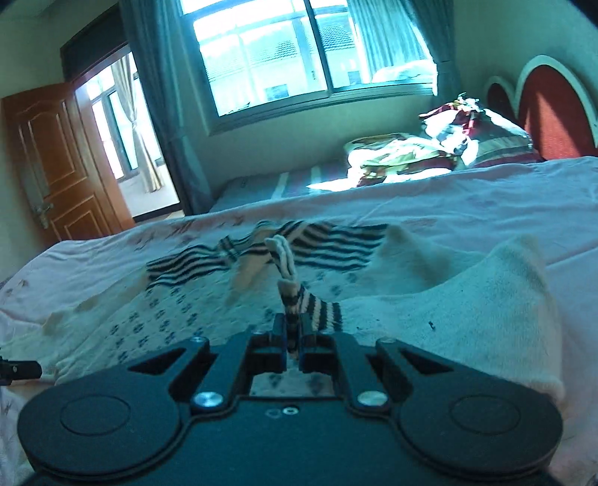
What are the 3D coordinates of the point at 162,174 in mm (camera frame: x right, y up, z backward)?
(-1810, 1125, -3443)

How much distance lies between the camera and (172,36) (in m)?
1.333

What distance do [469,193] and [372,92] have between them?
1610 mm

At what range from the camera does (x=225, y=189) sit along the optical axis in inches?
71.56

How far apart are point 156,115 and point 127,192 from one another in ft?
7.787

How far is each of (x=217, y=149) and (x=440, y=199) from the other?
174.5 cm

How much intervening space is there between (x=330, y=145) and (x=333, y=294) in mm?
1693

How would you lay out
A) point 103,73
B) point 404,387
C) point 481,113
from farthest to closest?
1. point 103,73
2. point 481,113
3. point 404,387

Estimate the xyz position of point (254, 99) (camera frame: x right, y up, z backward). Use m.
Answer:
(-0.280, 1.139, -1.786)

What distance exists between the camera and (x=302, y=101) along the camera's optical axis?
5.466 feet

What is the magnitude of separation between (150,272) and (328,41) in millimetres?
1945

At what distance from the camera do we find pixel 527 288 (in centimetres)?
17.7

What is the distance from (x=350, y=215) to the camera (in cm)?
38.3

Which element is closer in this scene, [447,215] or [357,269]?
[357,269]

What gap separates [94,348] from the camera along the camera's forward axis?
0.246 metres

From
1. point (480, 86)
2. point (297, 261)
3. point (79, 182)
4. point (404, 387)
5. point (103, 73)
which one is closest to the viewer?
point (404, 387)

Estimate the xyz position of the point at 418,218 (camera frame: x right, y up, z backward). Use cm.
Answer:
(16.3, 4.8, -33.4)

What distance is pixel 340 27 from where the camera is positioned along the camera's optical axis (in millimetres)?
1437

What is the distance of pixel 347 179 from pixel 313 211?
103.6cm

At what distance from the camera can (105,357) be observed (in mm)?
232

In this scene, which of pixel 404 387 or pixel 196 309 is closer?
pixel 404 387

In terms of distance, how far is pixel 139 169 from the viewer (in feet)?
10.892

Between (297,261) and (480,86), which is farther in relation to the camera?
(480,86)
